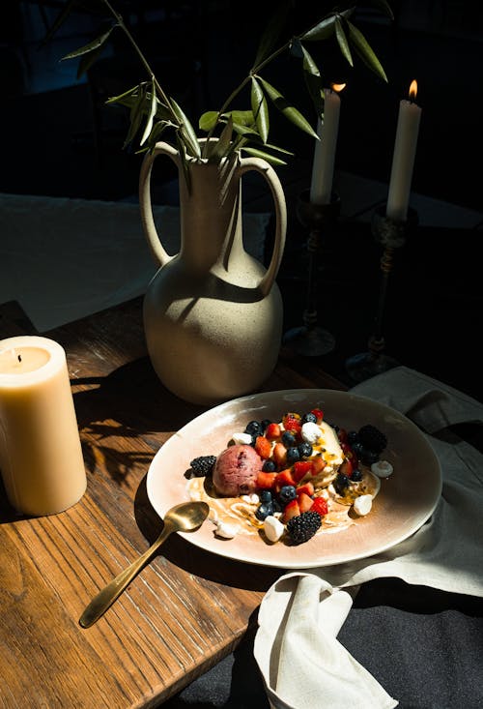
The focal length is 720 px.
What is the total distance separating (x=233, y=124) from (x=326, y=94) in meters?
0.30

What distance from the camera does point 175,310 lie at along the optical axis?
80 cm

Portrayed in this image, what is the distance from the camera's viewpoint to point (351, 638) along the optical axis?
2.53 ft

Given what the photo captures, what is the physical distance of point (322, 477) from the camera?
74 centimetres

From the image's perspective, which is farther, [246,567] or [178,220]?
[178,220]

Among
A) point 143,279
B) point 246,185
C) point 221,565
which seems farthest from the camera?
point 246,185

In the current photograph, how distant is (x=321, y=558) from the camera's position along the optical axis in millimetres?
666

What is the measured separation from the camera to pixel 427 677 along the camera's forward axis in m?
0.73

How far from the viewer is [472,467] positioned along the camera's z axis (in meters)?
0.86

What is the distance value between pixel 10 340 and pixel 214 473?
24 centimetres

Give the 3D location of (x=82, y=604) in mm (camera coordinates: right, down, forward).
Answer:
(-139, 218, 629)

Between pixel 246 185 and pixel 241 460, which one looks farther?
pixel 246 185

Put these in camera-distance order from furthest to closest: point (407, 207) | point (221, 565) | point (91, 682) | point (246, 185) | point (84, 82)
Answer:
point (84, 82), point (246, 185), point (407, 207), point (221, 565), point (91, 682)

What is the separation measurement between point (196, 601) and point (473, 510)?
12.8 inches

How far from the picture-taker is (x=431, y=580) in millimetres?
715

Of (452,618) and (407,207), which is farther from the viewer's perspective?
(407,207)

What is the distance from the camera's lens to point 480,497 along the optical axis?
2.56 ft

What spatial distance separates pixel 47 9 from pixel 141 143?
207 inches

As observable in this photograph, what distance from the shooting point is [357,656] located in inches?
29.6

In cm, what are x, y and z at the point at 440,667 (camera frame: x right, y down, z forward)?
(20, 32, 74)

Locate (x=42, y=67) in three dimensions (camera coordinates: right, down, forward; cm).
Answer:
(-111, -160, 400)

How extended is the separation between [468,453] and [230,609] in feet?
1.29

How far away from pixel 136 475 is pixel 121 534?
0.29 feet
